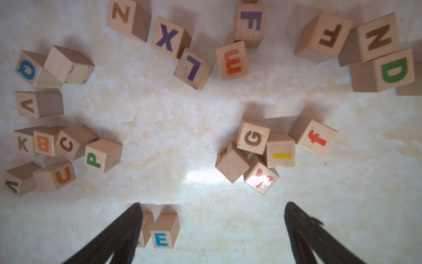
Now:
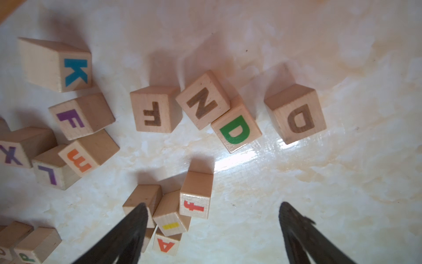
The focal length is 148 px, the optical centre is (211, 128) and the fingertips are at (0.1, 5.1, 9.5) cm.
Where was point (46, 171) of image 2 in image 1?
[192, 64]
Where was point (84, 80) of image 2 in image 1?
out of view
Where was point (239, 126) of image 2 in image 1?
[400, 67]
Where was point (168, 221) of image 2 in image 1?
[282, 149]
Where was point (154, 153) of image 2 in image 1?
[276, 88]
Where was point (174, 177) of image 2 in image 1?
[282, 118]
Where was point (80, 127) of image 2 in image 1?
[255, 30]
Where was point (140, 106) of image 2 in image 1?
[324, 25]
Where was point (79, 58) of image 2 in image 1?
out of view
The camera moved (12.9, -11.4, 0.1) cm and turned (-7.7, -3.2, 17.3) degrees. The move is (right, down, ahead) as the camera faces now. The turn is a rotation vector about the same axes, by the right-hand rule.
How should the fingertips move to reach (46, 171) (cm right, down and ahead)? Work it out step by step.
Match in image 1: (192, 64)
Lens distortion: small
With the camera's turn undone = (192, 64) rotated by (7.7, 3.2, -17.3) degrees = (177, 48)
Shift in x = 177 − 46 = 131 px
Pixels from centre = 177 − 211 = -34 px
Depth = (focal length × move right − pixels from centre × move ahead) / shift = (148 × 12.9 − (-34) × 0.1) / 131 = (1909.2 − (-3.4)) / 131 = 1912.6 / 131 = 14.6 cm
Right of the camera ≈ -16.4 cm
Down from the camera ≈ 4.0 cm
Offset = (right, down, depth) − fingertips = (-16.4, 4.0, 14.6) − (0.1, 5.1, 9.5) = (-16.5, -1.1, 5.1) cm
If I closed now, would that point be between the fingertips? no
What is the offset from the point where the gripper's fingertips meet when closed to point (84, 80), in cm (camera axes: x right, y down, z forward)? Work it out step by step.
Match in image 1: out of view, so can't triangulate
Depth ≈ 13.0 cm
Right of the camera ≈ -11.2 cm
Down from the camera ≈ -3.9 cm
Offset = (right, down, depth) − fingertips = (-11.2, -3.9, 13.0) − (0.1, 5.1, 9.5) = (-11.3, -9.0, 3.5) cm
If I closed now, would that point be between the fingertips? no
